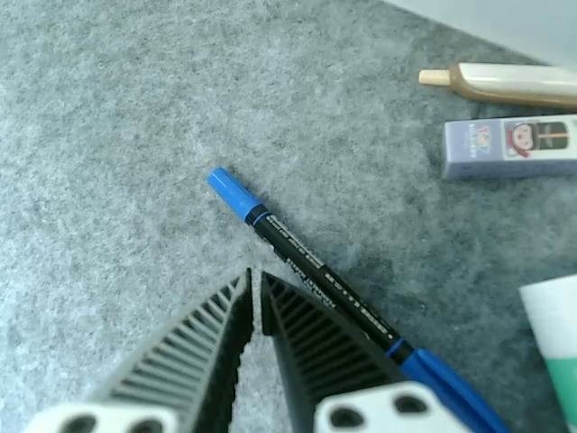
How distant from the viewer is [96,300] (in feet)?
0.561

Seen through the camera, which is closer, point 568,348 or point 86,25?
point 568,348

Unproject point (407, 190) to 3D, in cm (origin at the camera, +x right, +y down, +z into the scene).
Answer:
(4.4, -1.0, 14.8)

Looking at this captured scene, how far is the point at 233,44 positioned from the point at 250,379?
0.448ft

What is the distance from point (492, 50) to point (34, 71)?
20.5 cm

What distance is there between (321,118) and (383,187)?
0.037 metres

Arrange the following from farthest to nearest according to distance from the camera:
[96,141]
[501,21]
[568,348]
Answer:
[96,141] > [501,21] > [568,348]

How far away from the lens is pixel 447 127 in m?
0.139

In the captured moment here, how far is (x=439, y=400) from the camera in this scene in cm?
11.6

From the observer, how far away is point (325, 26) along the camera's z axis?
6.57 inches

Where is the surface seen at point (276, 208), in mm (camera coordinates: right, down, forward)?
(-5, -4, 159)

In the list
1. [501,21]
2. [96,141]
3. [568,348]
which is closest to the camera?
[568,348]

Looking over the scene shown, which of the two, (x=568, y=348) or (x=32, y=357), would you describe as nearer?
(x=568, y=348)

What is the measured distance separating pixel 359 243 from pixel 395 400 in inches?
3.13

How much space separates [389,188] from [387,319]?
0.155 feet

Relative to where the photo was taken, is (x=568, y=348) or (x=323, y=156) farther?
(x=323, y=156)

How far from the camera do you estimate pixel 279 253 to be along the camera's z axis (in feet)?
0.486

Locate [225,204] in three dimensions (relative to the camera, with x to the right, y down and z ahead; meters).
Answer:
(-0.025, -0.006, 0.165)

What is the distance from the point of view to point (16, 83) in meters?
0.201

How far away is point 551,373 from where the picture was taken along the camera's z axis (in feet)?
0.406

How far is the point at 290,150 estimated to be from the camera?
16.2 centimetres

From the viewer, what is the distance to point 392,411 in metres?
0.071

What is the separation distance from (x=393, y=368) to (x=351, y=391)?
0.012 m
